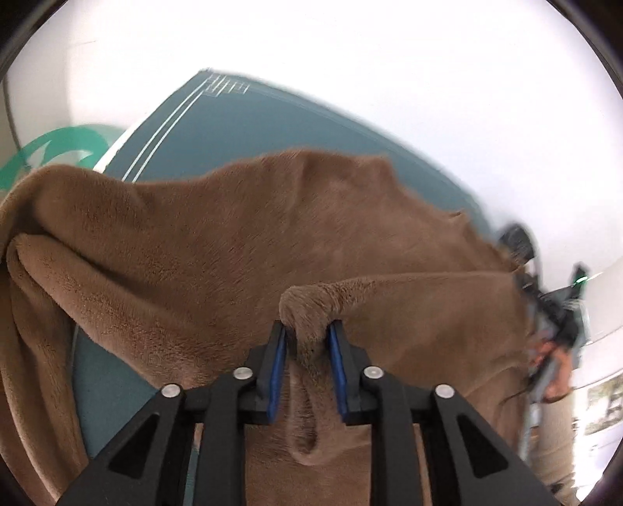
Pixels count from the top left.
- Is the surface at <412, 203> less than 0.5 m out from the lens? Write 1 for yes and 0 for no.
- 1
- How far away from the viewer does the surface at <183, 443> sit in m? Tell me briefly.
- Depth: 0.049 m.
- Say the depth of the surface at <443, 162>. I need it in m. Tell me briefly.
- About 0.473 m from the camera.
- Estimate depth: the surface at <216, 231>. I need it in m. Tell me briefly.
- Roughly 0.172 m from the viewpoint.
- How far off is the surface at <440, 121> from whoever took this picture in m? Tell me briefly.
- 0.371 m.
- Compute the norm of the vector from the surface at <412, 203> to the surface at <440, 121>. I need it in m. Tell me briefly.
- Around 0.259 m, point to point.
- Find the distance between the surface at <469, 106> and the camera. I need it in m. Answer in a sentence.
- It's roughly 0.322 m from the lens.
